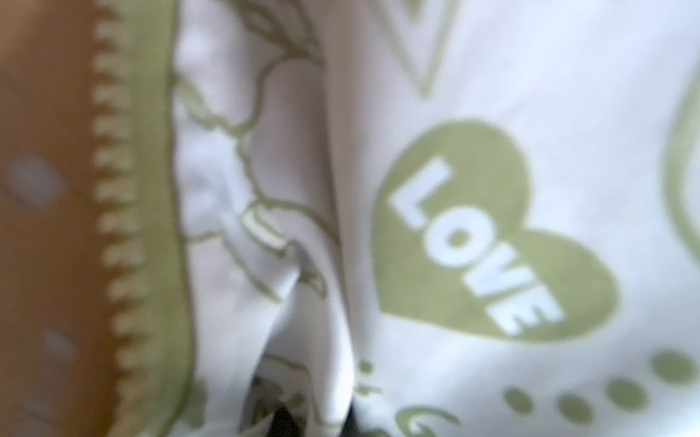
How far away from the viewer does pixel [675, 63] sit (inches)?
1.9
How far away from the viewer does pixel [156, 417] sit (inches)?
3.1
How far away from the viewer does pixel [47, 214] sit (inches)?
2.2
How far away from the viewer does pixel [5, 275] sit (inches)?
2.3
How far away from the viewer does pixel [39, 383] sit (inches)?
2.7
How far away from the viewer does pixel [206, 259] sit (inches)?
2.7
